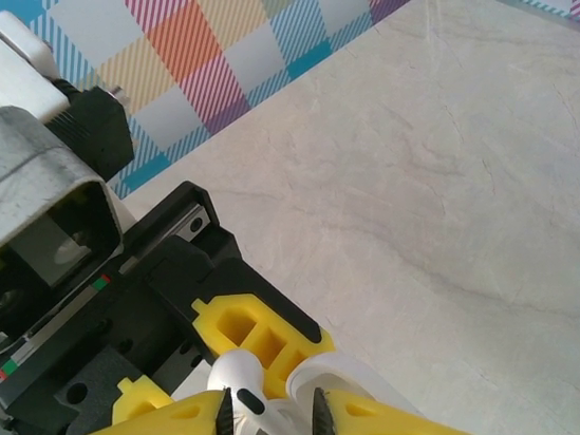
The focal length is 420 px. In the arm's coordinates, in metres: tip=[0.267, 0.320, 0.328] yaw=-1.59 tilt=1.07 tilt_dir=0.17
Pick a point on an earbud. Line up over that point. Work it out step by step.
Earbud: pixel (236, 370)
Going straight down, the gripper lands at: (292, 425)
Gap right in the image ≈ -0.012 m
Gap up in the image ≈ 0.013 m
Image right, in the arm's axes = (cos(yaw), sin(yaw)) = (cos(-1.59), sin(-1.59)) = (-0.019, -1.000)
Image up, in the arm's axes = (-sin(yaw), cos(yaw)) = (1.000, -0.019)
Move = gap right * image right + gap up * image up = -0.012 * (-0.019, -1.000) + 0.013 * (1.000, -0.019) = (0.013, 0.012) m
Goal = tip + move = (0.267, 0.320) + (0.013, 0.012) = (0.280, 0.332) m
Length of the move = sqrt(0.013^2 + 0.012^2) = 0.018 m
Lined up before the move (within 0.02 m)? 0.018 < 0.02, so yes
